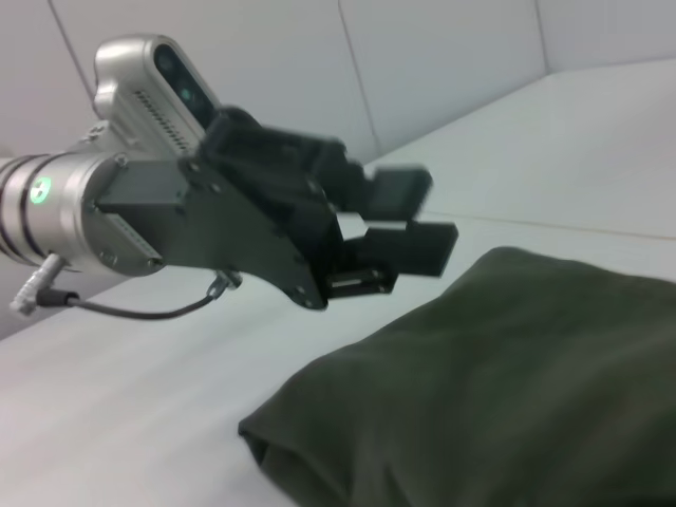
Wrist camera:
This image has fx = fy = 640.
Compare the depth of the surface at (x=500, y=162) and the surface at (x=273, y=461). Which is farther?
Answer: the surface at (x=500, y=162)
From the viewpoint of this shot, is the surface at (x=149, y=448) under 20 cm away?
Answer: no
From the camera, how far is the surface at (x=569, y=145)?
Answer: That's 79 cm.
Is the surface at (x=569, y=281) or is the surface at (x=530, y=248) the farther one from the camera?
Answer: The surface at (x=530, y=248) is further away.
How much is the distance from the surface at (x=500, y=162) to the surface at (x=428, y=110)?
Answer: ~33 cm
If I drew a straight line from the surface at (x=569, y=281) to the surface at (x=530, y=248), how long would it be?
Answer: About 16 cm, straight-line.
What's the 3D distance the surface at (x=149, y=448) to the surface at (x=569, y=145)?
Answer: Roughly 60 cm.
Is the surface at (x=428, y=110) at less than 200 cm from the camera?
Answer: yes
